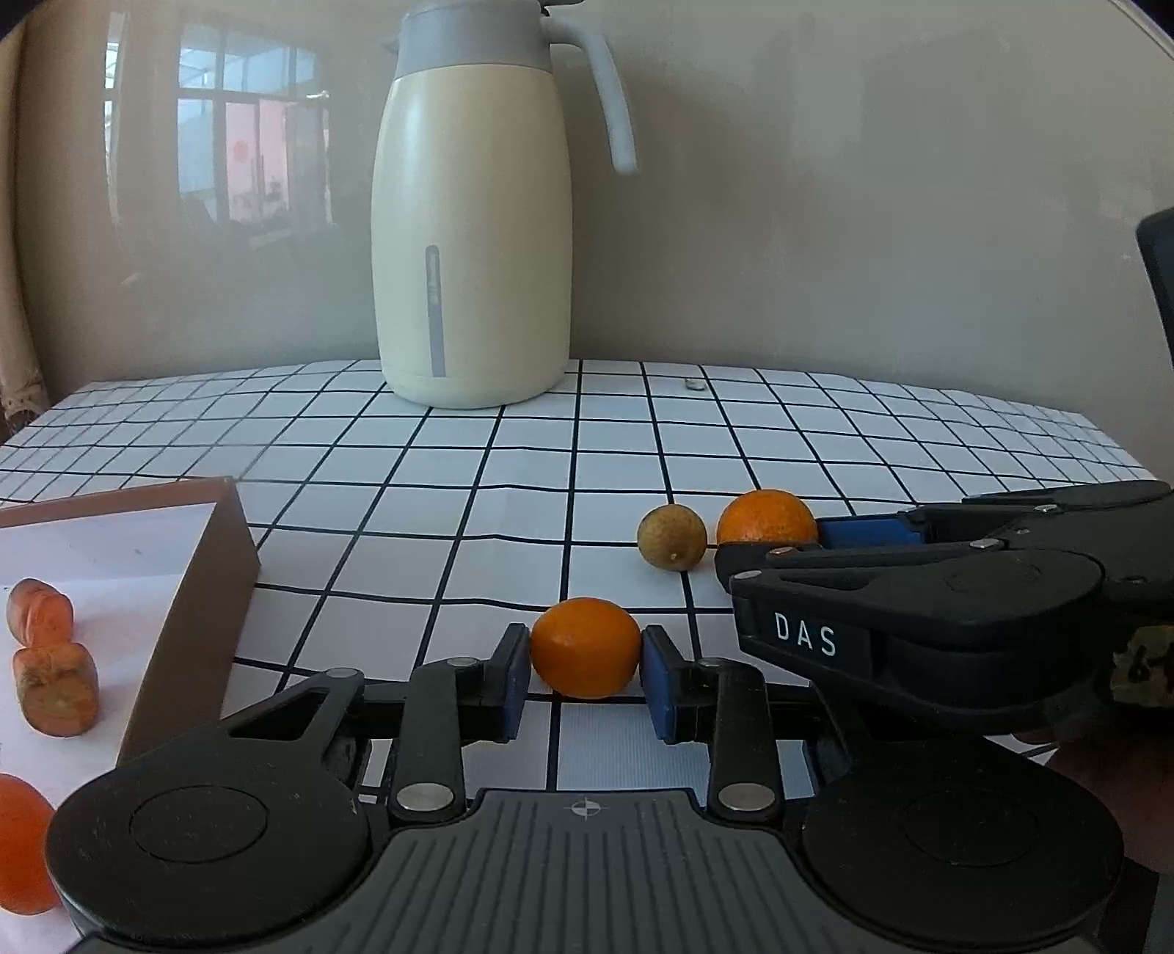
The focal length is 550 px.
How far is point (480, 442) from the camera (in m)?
0.306
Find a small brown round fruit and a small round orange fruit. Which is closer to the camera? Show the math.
Small brown round fruit: at (670, 534), depth ~ 20.8 cm
Small round orange fruit: at (585, 643), depth ~ 14.1 cm
Comparison: 14.1 < 20.8
Closer to the camera: small round orange fruit
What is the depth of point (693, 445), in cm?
31.1
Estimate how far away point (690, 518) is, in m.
0.213
